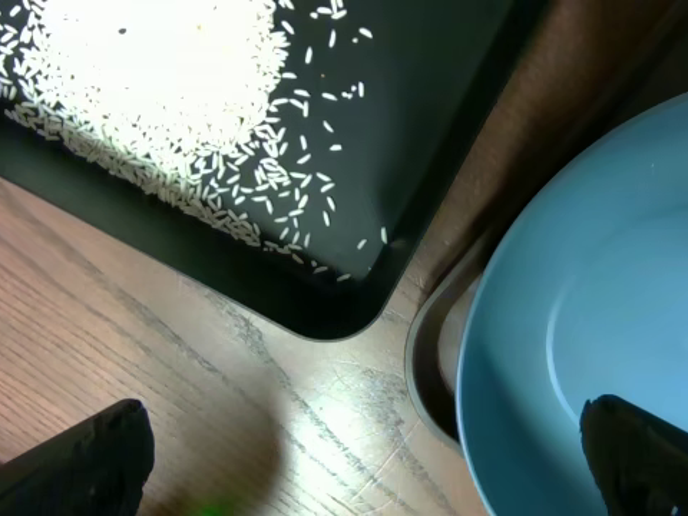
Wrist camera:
Q1. Please find the distance between the black tray at (x=435, y=63) and the gripper's fingertips. Tell me briefly.
A1. Around 14.5 cm, I'd say.

